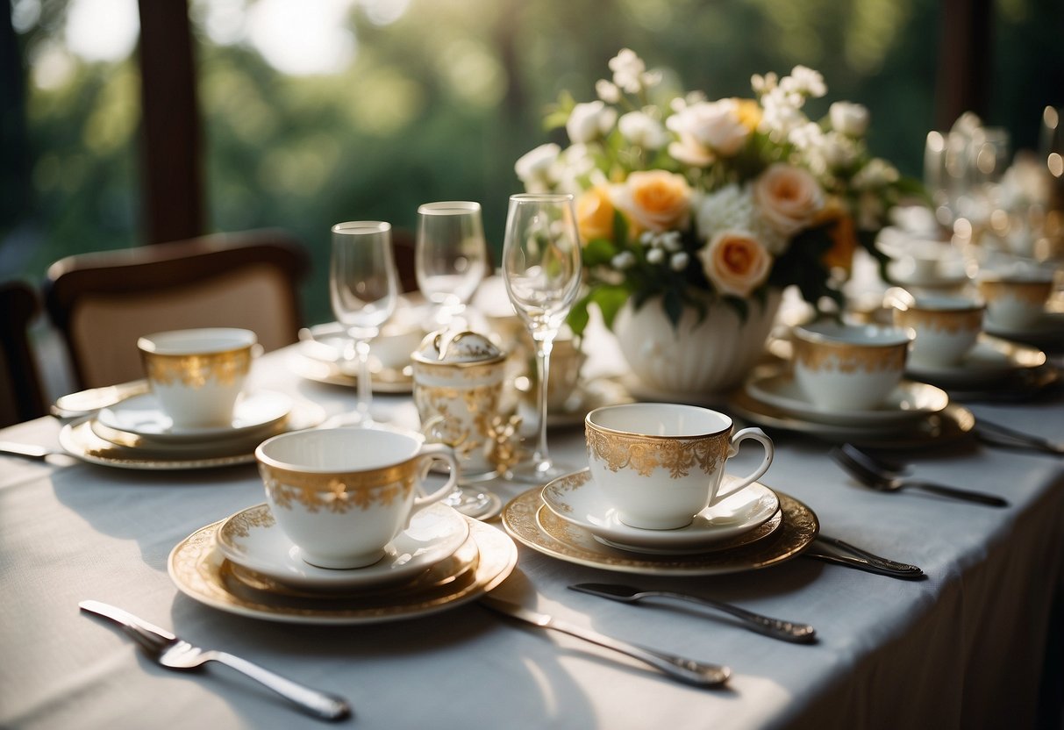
Prompt: Which is the far one, the flower arrangement or the silver cutlery at (197,658)?
Response: flower arrangement

Prompt: Please tell me the depth of the wine glass at (540,293) as seen from the camera. Give it in inches. Round it. Just the number.
Response: 46

Prompt: Between the point at (782,196) and the dinner plate at (343,609), which is nearer the lens?
Response: dinner plate at (343,609)

Prompt: How far from the camera would you say the point at (643,514) is, in inches? Round it. Just the number.
Response: 40

Prompt: The point at (627,196) is how far from the camera, in inches? Round it. Just the number.
Response: 53

Prompt: Distance of the point at (515,516) from camera < 20 inches? (yes/no)
Response: No

